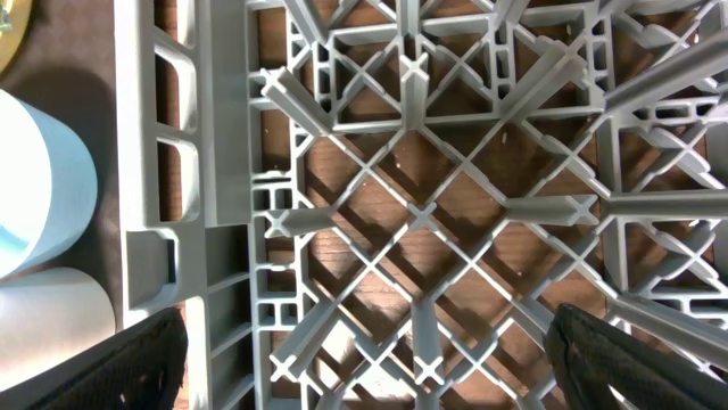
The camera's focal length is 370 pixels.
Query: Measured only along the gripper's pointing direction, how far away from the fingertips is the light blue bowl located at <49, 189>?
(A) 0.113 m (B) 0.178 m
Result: A
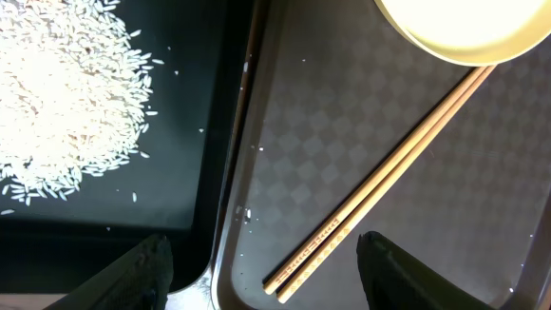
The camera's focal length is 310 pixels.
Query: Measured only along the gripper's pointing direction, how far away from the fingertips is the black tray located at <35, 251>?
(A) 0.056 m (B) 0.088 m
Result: A
